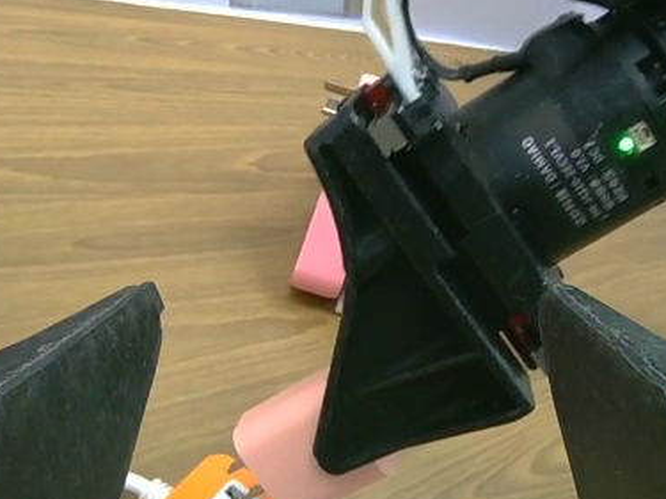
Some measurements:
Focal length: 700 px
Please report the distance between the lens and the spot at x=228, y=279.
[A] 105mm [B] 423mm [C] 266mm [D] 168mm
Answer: [B]
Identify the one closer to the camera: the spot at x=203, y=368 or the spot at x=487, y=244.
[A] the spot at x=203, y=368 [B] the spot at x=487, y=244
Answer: [B]
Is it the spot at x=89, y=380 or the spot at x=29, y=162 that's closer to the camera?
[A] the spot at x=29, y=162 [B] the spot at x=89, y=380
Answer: [B]
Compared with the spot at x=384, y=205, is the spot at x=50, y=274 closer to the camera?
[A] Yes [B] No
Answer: [B]
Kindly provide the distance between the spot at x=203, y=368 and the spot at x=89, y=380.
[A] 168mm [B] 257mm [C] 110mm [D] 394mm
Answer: [B]
